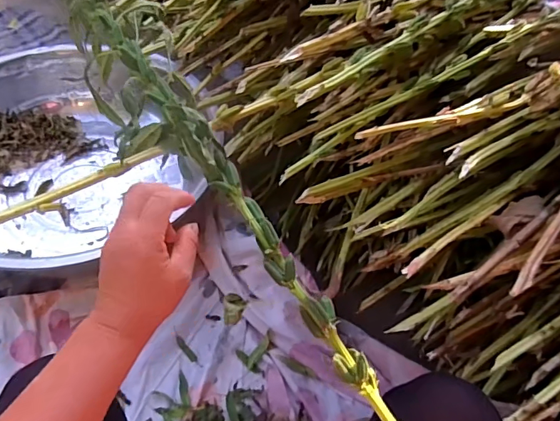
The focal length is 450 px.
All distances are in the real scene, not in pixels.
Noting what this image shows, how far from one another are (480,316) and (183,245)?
48.9 centimetres

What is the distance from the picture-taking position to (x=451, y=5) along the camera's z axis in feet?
1.951

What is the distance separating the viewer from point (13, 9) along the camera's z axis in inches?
62.30

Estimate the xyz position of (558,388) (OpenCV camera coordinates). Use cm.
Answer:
(32.5, 20.9, 54.7)

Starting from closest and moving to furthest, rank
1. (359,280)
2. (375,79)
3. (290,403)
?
(375,79) < (290,403) < (359,280)

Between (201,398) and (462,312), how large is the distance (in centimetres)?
48.4

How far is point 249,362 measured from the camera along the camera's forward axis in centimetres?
88.5

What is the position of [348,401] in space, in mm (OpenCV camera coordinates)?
(126, 358, 846)

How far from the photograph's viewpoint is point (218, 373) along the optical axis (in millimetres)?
865

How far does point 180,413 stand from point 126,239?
59.7 centimetres

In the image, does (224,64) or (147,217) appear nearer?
(147,217)

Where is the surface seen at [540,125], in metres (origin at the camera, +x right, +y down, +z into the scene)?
(0.337, -0.109, 0.614)

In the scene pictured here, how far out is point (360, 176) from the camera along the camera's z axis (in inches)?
25.53

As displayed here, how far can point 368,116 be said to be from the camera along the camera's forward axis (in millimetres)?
578

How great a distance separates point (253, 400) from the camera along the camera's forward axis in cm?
84.1

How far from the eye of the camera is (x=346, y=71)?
1.712ft

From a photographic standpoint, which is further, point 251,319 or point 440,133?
point 251,319

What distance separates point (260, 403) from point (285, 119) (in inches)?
21.24

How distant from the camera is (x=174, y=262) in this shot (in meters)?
0.340

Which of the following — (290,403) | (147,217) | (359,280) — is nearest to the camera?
(147,217)

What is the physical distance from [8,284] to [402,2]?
0.897 metres

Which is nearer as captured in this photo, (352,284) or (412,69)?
(412,69)

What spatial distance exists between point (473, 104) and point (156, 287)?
461 millimetres
